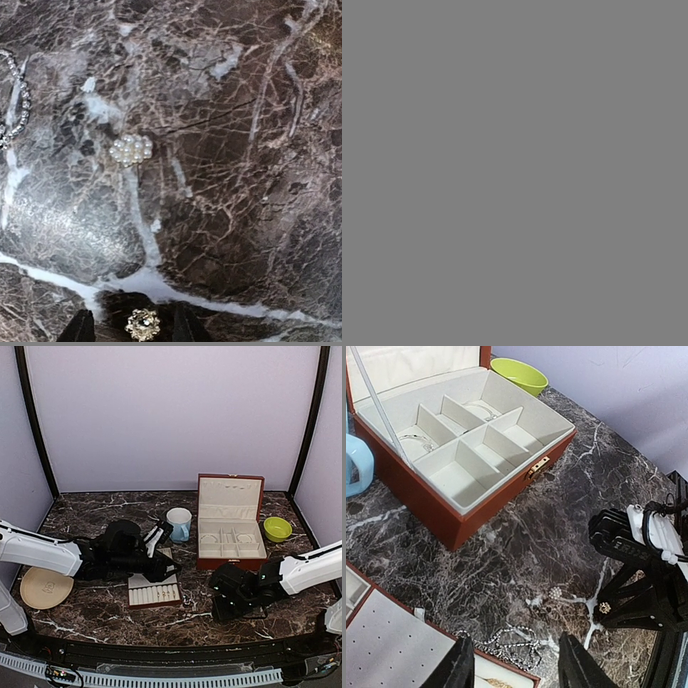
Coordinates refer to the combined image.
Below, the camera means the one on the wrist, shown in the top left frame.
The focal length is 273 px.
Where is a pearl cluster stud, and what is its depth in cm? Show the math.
Position in the image: (131, 149)
Edge pixels: (114, 158), (149, 139)
Size in pixels = √((149 - 114)² + (158 - 139)²) = 40 px
True size ≈ 1.3 cm
Distance from the camera = focal length × true size / size in pixels = 273 × 1.3 / 40 = 8.9 cm
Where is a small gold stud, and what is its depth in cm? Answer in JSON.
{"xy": [142, 325], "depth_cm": 9.3}
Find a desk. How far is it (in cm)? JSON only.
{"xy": [284, 166], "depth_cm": 8.2}
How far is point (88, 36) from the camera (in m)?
0.090
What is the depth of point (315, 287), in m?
0.083
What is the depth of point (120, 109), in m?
0.091
